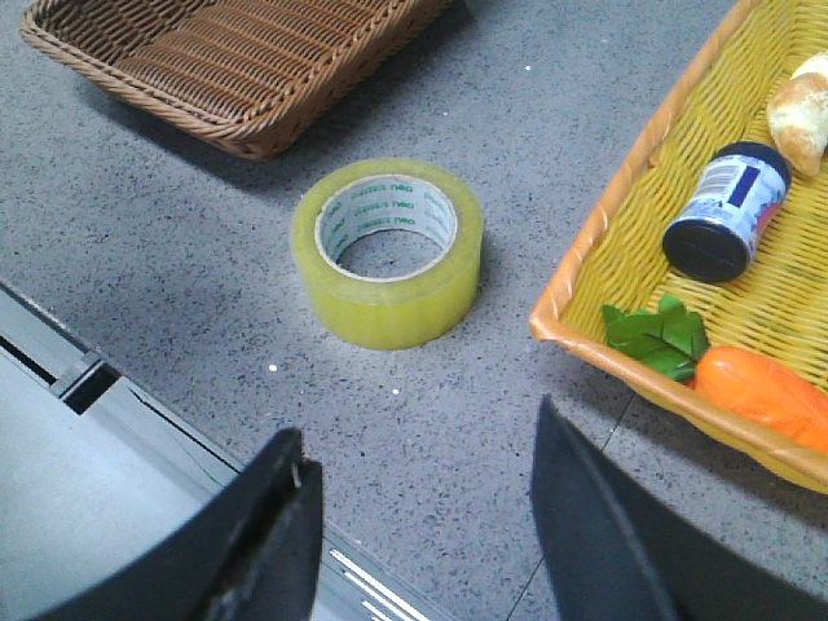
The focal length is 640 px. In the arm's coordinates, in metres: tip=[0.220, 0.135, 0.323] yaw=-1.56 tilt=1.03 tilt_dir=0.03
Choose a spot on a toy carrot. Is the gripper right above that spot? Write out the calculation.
Toy carrot: at (763, 388)
Where the gripper would land: below the picture
Error right in the picture: about 0.151 m
Error up in the picture: about 0.102 m
Picture right, in the arm's axes = (cos(yaw), sin(yaw)) = (cos(-1.56), sin(-1.56)) = (0.011, -1.000)
Picture up, in the arm's axes = (-sin(yaw), cos(yaw)) = (1.000, 0.011)
Move = error right * picture right + error up * picture up = 0.151 * (0.011, -1.000) + 0.102 * (1.000, 0.011) = (0.104, -0.150) m
New position = tip + move = (0.220, 0.135) + (0.104, -0.150) = (0.324, -0.015) m
Distance to move = sqrt(0.104^2 + (-0.150)^2) = 0.183 m
Lined up (within 0.02 m)? 0.183 >= 0.02, so no
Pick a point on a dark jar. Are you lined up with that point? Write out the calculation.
Dark jar: at (725, 215)
Where the gripper would land: below the picture
Error right in the picture: about 0.159 m
Error up in the picture: about 0.199 m
Picture right, in the arm's axes = (cos(yaw), sin(yaw)) = (cos(-1.56), sin(-1.56)) = (0.011, -1.000)
Picture up, in the arm's axes = (-sin(yaw), cos(yaw)) = (1.000, 0.011)
Move = error right * picture right + error up * picture up = 0.159 * (0.011, -1.000) + 0.199 * (1.000, 0.011) = (0.201, -0.157) m
New position = tip + move = (0.220, 0.135) + (0.201, -0.157) = (0.421, -0.022) m
Distance to move = sqrt(0.201^2 + (-0.157)^2) = 0.255 m
Lined up (within 0.02 m)? 0.255 >= 0.02, so no
